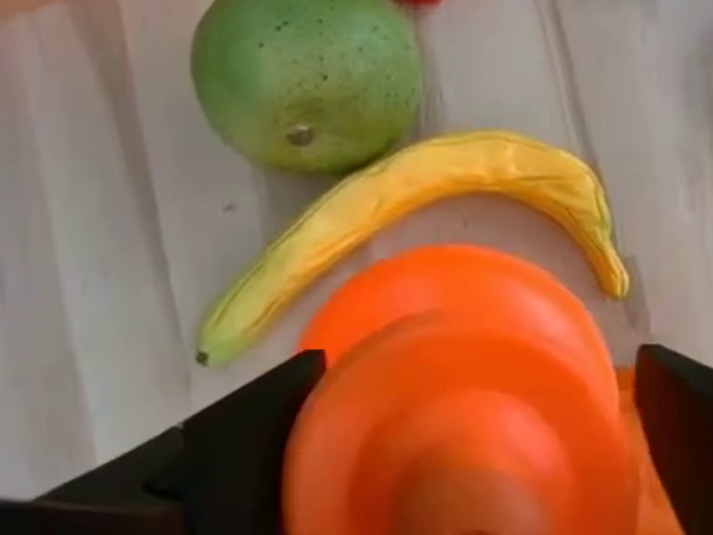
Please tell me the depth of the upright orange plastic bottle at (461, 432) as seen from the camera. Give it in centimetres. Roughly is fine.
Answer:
I'd say 7 cm.
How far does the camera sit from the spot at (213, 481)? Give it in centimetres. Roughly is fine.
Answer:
Around 7 cm.
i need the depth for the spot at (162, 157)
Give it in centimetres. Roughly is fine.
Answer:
I'd say 27 cm.
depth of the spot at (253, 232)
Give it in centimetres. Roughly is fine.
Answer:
Roughly 26 cm from the viewpoint.
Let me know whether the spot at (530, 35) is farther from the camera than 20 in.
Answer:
no
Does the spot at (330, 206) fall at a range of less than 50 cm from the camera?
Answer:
yes
